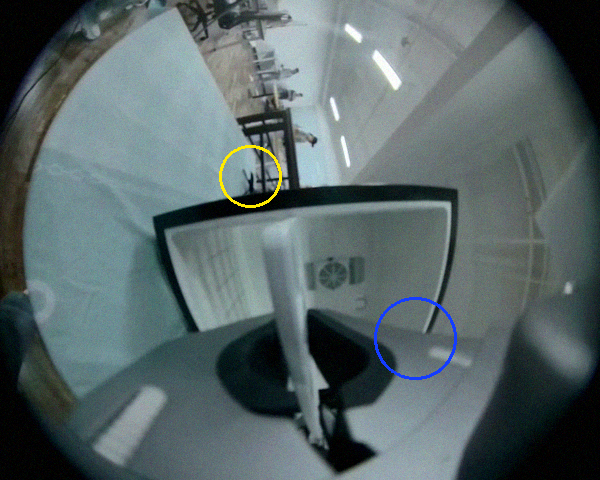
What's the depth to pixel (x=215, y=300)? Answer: 8.8 inches.
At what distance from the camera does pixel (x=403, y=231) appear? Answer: 9.6 inches.
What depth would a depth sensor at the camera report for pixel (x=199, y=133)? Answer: 9.9 inches.
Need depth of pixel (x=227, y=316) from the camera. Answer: 9.9 inches.
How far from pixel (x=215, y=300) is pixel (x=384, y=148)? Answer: 83.2 inches.
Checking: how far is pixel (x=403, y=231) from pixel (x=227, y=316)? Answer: 15.6 inches.
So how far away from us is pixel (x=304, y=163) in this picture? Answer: 159.5 inches.
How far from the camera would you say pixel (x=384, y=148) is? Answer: 56.3 inches.
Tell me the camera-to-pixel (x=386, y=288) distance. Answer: 12.8 inches.
